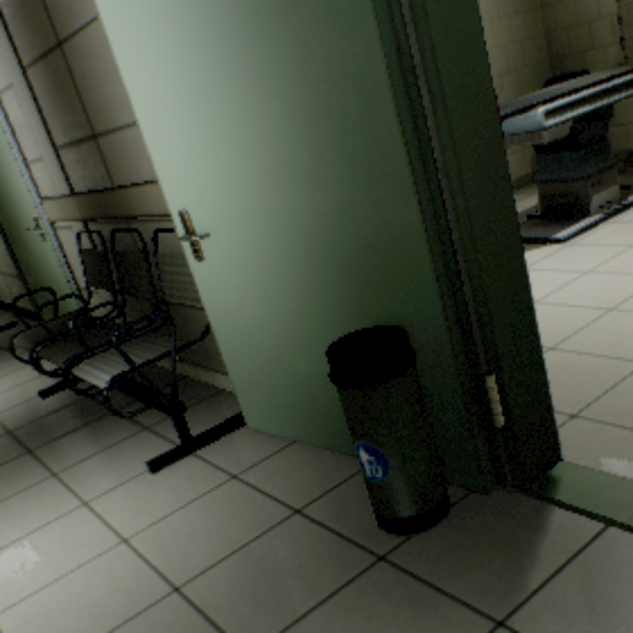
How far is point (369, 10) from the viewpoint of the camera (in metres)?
1.93

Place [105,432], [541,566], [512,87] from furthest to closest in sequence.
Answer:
[512,87], [105,432], [541,566]

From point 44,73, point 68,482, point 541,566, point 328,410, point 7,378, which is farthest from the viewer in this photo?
point 7,378

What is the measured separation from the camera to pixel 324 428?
2.93 meters

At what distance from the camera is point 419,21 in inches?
76.3

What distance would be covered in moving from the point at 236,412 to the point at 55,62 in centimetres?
223

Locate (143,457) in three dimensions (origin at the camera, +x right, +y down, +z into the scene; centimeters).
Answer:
(-82, 70, 354)

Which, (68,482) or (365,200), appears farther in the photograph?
(68,482)

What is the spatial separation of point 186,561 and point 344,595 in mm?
695

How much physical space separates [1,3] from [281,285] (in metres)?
3.07

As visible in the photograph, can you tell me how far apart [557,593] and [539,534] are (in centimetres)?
27

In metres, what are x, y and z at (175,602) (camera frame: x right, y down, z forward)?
(-0.45, 0.94, 2.34)

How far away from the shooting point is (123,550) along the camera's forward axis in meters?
2.76

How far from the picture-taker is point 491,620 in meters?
1.83

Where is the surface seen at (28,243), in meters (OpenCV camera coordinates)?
(-2.44, -0.60, 6.50)

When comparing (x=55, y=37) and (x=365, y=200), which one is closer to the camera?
(x=365, y=200)

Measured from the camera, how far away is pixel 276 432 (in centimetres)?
325

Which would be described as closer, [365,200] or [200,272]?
[365,200]

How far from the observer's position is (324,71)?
7.03 feet

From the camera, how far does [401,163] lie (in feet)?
6.73

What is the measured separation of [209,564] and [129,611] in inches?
11.4

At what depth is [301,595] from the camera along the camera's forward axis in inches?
85.6

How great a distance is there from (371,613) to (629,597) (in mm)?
703
